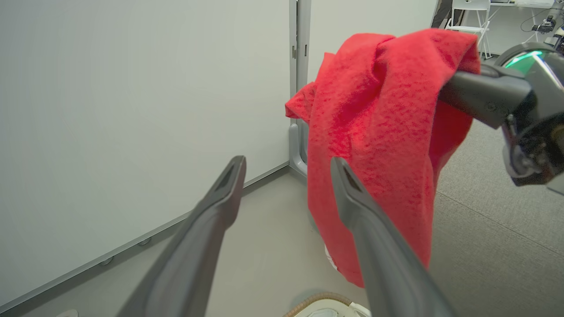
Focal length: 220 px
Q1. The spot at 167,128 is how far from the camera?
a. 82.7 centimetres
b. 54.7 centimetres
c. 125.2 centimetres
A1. b.

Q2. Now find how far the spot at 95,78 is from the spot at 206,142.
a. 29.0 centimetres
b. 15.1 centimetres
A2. a.

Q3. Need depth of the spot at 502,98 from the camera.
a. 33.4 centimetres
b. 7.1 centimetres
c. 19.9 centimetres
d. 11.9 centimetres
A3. d.

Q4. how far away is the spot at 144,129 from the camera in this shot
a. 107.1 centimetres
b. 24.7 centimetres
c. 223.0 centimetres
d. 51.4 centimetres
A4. d.

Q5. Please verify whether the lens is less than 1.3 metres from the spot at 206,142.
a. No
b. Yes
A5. b.

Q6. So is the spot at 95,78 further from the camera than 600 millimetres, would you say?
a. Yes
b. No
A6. b.

